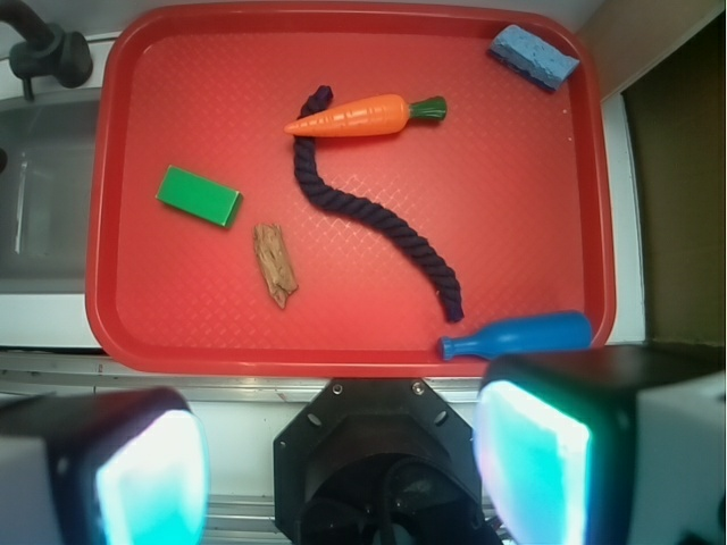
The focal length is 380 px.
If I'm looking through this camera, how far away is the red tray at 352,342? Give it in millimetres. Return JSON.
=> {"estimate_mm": 286}
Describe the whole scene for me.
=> A red tray holds a toy carrot lying across a dark twisted rope, along with a green block, a piece of wood, a blue bottle and a blue sponge. Part of a grey sink with a dark tap is visible to the left of the tray. Two gripper fingers with glowing bluish-green pads reach in from the bottom of the view.
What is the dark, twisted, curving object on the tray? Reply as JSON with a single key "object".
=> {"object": "rope"}
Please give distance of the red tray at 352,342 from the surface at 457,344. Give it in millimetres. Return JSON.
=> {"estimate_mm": 77}
